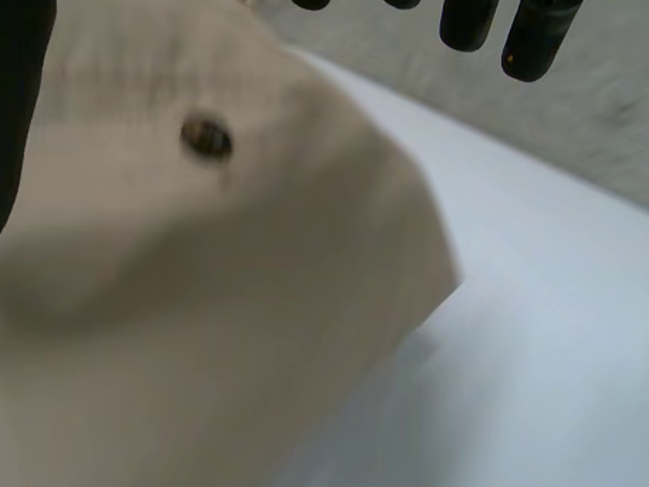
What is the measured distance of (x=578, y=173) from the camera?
572 millimetres

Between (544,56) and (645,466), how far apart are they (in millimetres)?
203

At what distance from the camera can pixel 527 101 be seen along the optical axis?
0.57 meters

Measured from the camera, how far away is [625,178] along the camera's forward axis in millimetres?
550

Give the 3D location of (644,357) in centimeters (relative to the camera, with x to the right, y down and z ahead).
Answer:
(17.7, 6.2, 32.4)

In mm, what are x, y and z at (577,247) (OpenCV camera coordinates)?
(186, 2, 424)

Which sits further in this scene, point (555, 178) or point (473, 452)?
point (555, 178)

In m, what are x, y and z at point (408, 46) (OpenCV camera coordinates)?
(0.094, -0.223, 0.623)

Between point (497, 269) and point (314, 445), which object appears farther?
point (497, 269)

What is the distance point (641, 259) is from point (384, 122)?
247 millimetres

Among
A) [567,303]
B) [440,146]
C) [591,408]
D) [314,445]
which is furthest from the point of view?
[440,146]

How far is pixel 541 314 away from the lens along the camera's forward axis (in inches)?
12.91

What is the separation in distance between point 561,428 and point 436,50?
1.500 ft

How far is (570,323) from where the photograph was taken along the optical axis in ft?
1.08

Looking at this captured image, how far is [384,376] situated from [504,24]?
0.45 metres

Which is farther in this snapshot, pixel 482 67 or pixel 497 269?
pixel 482 67

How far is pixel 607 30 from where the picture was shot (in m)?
0.52

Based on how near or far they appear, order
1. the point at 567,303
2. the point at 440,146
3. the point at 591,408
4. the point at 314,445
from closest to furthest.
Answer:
the point at 314,445 < the point at 591,408 < the point at 567,303 < the point at 440,146

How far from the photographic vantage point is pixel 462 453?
22.8 cm

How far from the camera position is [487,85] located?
59.1cm

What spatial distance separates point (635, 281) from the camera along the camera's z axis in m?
0.40

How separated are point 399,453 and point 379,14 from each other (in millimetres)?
534

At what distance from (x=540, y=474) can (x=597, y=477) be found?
2.7 centimetres
